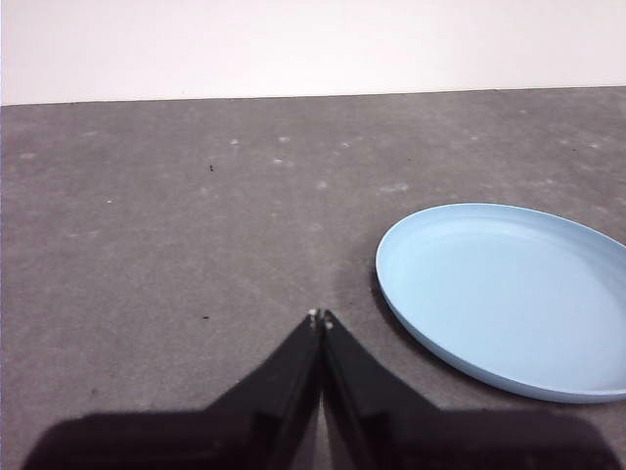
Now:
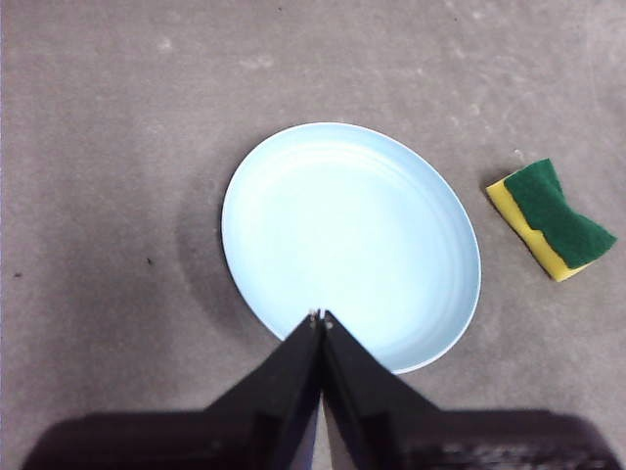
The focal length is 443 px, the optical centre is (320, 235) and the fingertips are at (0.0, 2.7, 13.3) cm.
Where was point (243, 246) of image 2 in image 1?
[399, 297]
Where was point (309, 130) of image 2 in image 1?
[447, 210]
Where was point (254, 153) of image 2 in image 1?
[395, 227]
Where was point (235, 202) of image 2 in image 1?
[385, 263]
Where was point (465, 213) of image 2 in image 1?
out of view
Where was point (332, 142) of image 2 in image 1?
[471, 219]
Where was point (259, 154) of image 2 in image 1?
[401, 228]
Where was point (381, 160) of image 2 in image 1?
[529, 232]
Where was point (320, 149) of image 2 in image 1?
[460, 225]
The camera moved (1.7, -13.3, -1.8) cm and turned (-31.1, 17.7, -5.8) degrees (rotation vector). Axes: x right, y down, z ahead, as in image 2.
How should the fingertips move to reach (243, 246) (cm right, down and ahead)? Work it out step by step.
Match in image 1: (399, 297)
Lens distortion: small
Corrected for the turn = (399, 297) rotated by (31.1, -17.7, 5.8) degrees = (264, 45)
Shift in y = 45 − 246 = -201 px
Pixels from centre = 45 − 235 = -190 px
Depth = (focal length × move down − pixels from centre × move ahead) ÷ shift = (443 × (-13.3) − (-190) × (-1.8)) ÷ (-201) = (-5891.9 − 342) ÷ (-201) = -6233.9 ÷ (-201) = 31.0 cm
Right of the camera = (x − centre x) × depth ÷ focal length = (243 − 320) × 31.0 ÷ 443 = -5.4 cm
Down from the camera = (y − centre y) × depth ÷ focal length = (246 − 235) × 31.0 ÷ 443 = 0.8 cm
From the fingertips = (right, down, depth) − fingertips = (-5.4, 0.8, 31.0) − (0.0, 2.7, 13.3) = (-5.4, -1.9, 17.7) cm
Between the fingers? no
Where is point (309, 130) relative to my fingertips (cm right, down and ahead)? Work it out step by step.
Match in image 1: (447, 210)
Lens distortion: small
Corrected for the turn = (447, 210) rotated by (31.1, -17.7, 5.8) degrees = (330, -52)
Shift in y = -52 − 130 = -182 px
Pixels from centre = -52 − 235 = -287 px
Depth = (focal length × move down − pixels from centre × move ahead) ÷ shift = (443 × (-13.3) − (-287) × (-1.8)) ÷ (-182) = (-5891.9 − 516.6) ÷ (-182) = -6408.5 ÷ (-182) = 35.2 cm
Right of the camera = (x − centre x) × depth ÷ focal length = (309 − 320) × 35.2 ÷ 443 = -0.9 cm
Down from the camera = (y − centre y) × depth ÷ focal length = (130 − 235) × 35.2 ÷ 443 = -8.3 cm
From the fingertips = (right, down, depth) − fingertips = (-0.9, -8.3, 35.2) − (0.0, 2.7, 13.3) = (-0.9, -11.0, 21.9) cm
Between the fingers? no
